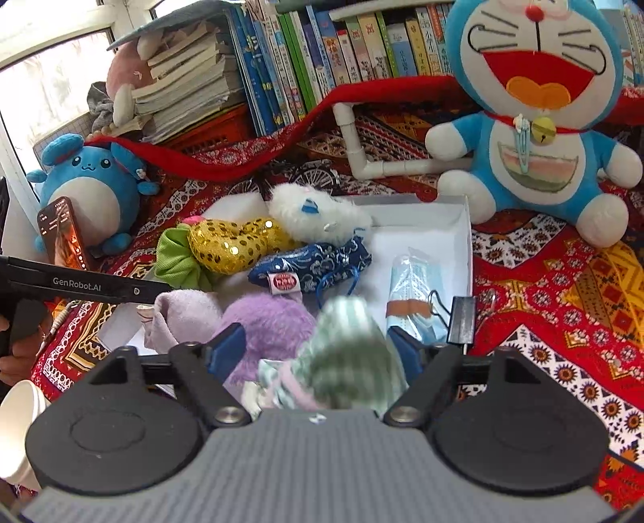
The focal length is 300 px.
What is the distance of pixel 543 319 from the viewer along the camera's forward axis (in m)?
0.16

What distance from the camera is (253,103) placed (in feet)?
1.30

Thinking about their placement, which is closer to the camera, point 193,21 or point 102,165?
point 193,21

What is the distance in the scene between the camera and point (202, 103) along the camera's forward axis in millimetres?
373

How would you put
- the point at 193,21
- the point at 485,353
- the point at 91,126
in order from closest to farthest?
the point at 485,353 → the point at 193,21 → the point at 91,126

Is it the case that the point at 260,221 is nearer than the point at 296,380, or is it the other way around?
the point at 296,380

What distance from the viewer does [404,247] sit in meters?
0.26

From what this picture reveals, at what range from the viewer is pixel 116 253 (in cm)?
45.2

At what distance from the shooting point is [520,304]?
0.17 metres

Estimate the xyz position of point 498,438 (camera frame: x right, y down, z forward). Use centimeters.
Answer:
(3.5, 3.5, 4.2)

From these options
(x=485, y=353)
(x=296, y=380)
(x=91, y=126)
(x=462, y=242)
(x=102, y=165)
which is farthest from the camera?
(x=91, y=126)

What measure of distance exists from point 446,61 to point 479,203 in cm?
22.9

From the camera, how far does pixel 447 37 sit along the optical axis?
193 millimetres

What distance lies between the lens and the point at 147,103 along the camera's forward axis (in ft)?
1.29

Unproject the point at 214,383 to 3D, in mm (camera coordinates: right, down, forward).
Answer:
(-27, 33, 69)

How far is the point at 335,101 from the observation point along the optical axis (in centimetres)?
33.7

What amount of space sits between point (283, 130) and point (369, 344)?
36.1 cm

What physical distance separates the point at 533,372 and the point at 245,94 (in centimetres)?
45.7

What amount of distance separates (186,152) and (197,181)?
61mm

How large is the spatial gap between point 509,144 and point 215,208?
307mm

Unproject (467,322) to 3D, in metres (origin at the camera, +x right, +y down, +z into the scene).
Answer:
(0.081, 0.036, 0.145)

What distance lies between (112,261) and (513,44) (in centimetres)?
59.9

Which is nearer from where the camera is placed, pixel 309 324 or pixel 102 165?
pixel 309 324
